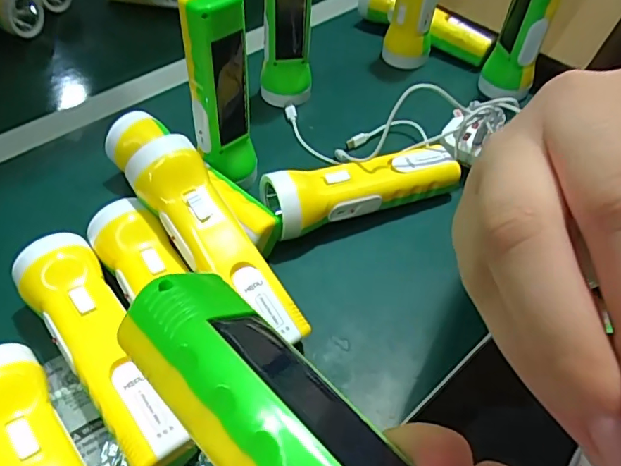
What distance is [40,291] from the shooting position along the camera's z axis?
1.048 ft

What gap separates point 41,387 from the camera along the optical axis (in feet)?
0.952

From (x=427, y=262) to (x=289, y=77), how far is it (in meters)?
0.230

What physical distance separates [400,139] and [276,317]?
260mm

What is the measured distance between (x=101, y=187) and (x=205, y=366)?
13.58 inches

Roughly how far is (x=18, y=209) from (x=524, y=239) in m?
0.443

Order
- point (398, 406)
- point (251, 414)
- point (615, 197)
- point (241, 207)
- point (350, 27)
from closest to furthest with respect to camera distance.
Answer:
point (615, 197) → point (251, 414) → point (398, 406) → point (241, 207) → point (350, 27)

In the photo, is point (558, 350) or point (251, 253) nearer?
point (558, 350)

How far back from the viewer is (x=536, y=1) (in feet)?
1.573

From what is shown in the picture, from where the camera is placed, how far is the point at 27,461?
10.05 inches

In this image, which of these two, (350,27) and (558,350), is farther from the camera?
(350,27)

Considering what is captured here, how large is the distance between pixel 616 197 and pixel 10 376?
0.996 feet

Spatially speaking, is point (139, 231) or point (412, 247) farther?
point (412, 247)

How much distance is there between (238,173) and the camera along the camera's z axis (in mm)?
437

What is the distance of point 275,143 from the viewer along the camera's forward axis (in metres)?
0.500

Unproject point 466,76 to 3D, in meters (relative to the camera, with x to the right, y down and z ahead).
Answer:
(0.175, -0.177, 0.582)

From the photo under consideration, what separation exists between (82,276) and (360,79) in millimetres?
361

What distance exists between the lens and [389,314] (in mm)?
377

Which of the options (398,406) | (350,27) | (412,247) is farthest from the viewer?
(350,27)

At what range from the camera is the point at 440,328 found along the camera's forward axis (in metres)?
0.373

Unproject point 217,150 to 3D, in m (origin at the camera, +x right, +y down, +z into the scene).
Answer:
(-0.076, -0.067, 0.409)

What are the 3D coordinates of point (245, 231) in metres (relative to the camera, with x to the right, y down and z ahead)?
(-0.046, -0.001, 0.361)

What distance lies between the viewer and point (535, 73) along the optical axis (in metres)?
0.540
